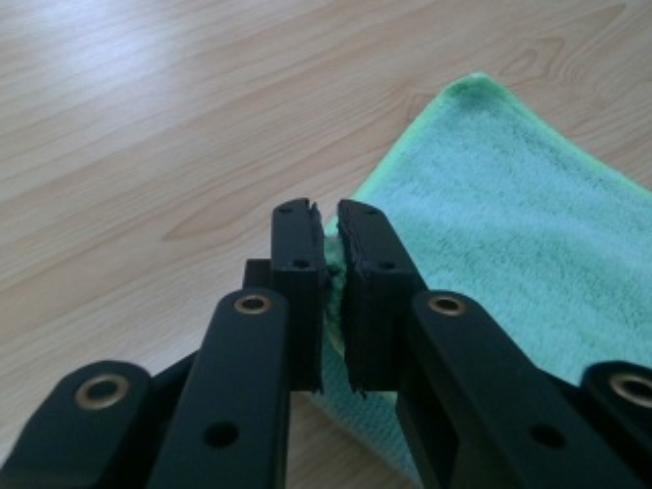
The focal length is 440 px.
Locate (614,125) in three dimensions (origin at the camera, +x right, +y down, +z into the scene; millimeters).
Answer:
(147, -61, 236)

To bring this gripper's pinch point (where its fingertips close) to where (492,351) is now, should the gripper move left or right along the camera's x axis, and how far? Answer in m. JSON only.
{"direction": "right", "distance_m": 0.022}

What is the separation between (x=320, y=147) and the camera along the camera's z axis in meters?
0.195

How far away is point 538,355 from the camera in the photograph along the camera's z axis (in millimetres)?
153

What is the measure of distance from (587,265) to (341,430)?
4.64 inches

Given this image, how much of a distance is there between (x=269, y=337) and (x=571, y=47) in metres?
0.281

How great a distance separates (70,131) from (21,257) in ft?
0.197

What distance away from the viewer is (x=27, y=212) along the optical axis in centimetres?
15.5

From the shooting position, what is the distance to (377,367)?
8.8cm

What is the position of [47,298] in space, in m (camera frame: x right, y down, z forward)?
(-0.093, 0.018, 0.141)

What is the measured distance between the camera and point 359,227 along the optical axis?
103mm

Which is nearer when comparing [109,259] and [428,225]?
[109,259]

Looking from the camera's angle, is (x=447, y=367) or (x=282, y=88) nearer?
(x=447, y=367)

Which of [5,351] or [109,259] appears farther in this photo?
[109,259]

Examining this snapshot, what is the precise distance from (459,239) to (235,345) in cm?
12.9

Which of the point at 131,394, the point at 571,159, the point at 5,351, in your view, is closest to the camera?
the point at 131,394

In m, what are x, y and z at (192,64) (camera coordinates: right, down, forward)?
(-0.065, -0.087, 0.208)

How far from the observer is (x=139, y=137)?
181 mm

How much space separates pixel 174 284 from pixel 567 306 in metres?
0.144

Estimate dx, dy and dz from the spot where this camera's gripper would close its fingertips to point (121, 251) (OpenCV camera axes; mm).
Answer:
(-76, -4, 41)

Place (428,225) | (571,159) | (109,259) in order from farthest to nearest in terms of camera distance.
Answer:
(571,159) → (428,225) → (109,259)

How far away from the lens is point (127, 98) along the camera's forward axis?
19.0cm

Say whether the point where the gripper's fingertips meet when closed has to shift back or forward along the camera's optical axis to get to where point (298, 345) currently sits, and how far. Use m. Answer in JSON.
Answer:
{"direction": "back", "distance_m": 0.027}

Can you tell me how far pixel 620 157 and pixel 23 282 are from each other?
0.265m

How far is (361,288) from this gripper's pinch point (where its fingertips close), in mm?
27

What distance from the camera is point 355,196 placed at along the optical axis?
181mm

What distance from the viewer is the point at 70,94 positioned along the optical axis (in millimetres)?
186
